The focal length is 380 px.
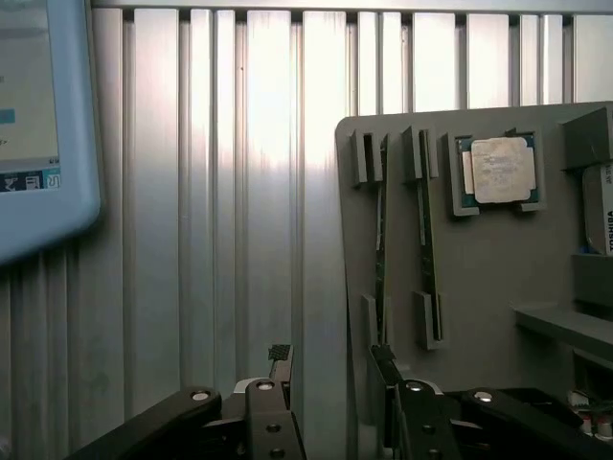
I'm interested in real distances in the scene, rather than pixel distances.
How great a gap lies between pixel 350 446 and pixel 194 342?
13.3 cm

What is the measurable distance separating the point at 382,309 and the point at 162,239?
15.9 centimetres

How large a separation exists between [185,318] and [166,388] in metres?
0.051

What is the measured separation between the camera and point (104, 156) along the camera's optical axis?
26.4cm

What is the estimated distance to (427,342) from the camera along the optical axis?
243mm

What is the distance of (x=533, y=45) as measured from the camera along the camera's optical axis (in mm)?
275

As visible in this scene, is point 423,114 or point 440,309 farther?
point 423,114

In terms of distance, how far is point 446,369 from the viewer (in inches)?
10.31

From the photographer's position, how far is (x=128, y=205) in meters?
0.265

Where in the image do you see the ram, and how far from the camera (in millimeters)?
(380, 239), 250 millimeters

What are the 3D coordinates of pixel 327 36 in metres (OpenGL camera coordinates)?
(0.016, 0.143, -0.271)

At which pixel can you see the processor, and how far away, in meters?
(501, 170), 0.251 meters

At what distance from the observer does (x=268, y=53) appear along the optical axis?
0.270 metres

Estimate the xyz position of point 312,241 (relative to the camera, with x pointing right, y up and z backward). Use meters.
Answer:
(0.005, -0.005, -0.268)

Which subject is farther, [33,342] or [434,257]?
[33,342]

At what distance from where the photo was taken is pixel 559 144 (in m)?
0.266

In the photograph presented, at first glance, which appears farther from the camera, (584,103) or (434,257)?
(584,103)

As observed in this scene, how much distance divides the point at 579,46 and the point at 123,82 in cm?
33.4

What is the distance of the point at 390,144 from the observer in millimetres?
261
